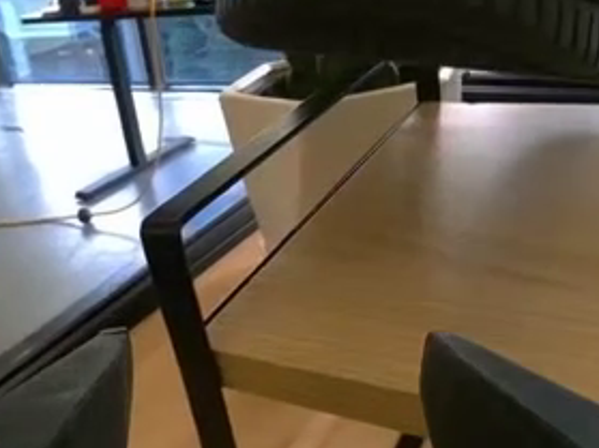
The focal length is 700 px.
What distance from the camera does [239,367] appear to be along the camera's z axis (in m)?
0.16

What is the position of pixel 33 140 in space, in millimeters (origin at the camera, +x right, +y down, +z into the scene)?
(-1395, -438, 3505)

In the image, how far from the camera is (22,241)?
2.51 m

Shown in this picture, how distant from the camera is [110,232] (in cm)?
249.4

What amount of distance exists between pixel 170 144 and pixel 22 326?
1.44 m

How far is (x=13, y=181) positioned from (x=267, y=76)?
9.542 feet

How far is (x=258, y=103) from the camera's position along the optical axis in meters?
0.41

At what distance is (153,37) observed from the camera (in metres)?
3.52

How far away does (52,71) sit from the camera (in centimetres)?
428.2

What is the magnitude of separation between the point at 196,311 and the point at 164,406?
21.4 cm

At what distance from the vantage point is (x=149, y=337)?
41.1 cm

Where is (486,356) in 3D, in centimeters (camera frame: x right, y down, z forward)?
(2.4, 1.8, 9.5)

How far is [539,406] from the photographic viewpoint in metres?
0.08

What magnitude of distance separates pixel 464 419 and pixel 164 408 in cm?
29.0

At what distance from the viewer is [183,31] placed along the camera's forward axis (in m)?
3.54

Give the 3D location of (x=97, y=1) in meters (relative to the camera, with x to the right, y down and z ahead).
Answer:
(-0.761, -0.838, 2.554)
